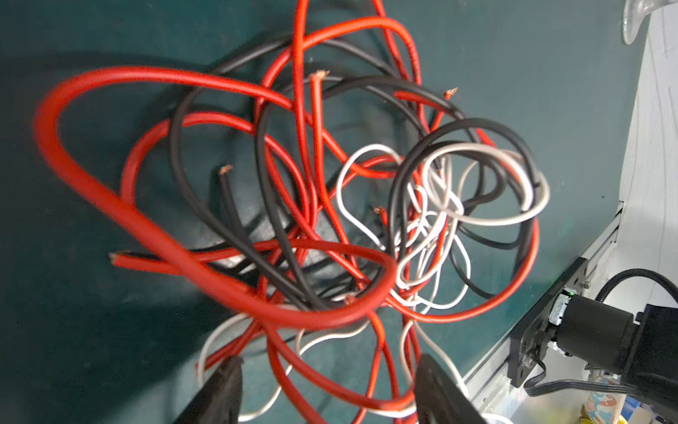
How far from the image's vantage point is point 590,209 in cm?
39.2

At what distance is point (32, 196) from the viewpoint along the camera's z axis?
0.068 meters

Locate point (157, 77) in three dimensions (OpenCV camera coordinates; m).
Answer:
(-0.049, -0.034, 0.075)

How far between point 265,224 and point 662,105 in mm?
618

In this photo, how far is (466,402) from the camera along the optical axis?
2.93 inches

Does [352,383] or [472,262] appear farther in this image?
[472,262]

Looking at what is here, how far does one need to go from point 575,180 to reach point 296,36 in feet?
1.205

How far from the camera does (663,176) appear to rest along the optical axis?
463 mm

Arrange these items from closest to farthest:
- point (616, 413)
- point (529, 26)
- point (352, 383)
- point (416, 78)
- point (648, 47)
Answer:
point (416, 78) < point (352, 383) < point (529, 26) < point (648, 47) < point (616, 413)

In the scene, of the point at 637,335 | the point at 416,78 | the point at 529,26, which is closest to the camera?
the point at 416,78

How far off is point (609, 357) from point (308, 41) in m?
0.396

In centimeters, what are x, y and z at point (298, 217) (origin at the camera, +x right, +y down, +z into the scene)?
(-1.6, 0.2, 10.8)

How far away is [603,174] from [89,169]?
53.2 cm

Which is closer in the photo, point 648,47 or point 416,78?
point 416,78

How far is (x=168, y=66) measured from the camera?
0.081 meters

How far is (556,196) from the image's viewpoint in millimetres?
303

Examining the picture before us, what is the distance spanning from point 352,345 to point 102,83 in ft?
0.468

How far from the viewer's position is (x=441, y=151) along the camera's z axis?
0.110 metres

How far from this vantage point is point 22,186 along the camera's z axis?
0.218 feet

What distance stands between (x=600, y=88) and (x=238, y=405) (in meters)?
0.432

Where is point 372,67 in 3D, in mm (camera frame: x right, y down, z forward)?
(14, -58, 126)

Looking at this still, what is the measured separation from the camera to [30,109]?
0.065 m

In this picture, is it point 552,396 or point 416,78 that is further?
point 552,396
